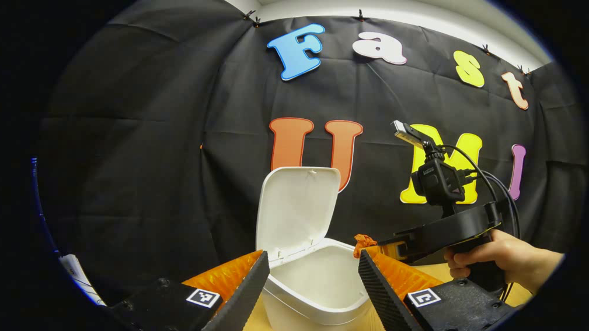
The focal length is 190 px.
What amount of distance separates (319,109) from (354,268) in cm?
54.5

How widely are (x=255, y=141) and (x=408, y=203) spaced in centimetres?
57.3

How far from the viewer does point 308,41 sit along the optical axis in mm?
604

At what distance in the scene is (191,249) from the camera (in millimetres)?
584

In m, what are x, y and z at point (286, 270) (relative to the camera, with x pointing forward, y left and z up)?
(0.290, 0.021, -0.214)

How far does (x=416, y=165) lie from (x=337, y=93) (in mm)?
382

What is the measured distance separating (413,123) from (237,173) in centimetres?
63.9

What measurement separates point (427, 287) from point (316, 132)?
1.905ft

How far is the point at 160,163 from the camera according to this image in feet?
1.691

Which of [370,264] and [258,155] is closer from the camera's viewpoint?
[370,264]

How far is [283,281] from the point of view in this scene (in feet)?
0.959

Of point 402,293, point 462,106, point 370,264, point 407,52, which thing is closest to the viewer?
point 402,293

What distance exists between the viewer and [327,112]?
0.598 m

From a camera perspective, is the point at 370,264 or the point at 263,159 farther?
the point at 263,159

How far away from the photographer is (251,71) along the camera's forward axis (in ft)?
2.162

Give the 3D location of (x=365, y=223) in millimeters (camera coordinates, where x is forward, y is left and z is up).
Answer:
(557, -231, -218)

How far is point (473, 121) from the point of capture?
0.441 m

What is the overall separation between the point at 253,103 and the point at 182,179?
1.331 feet

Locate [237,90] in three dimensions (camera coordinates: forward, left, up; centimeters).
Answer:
(65.6, 22.9, 33.5)

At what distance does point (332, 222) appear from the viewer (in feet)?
1.931

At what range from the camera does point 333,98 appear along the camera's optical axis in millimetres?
594

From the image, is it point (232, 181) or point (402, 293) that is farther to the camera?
point (232, 181)

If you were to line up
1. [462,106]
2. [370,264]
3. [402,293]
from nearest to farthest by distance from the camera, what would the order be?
[402,293] → [370,264] → [462,106]
